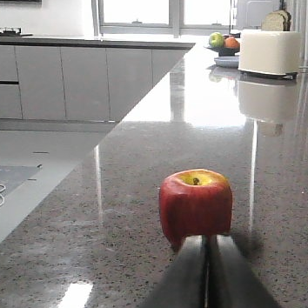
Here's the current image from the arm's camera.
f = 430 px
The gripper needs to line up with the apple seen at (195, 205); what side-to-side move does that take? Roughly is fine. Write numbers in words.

ten millimetres to the left

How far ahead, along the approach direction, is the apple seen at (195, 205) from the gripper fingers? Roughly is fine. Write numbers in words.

two hundred thirty-seven millimetres

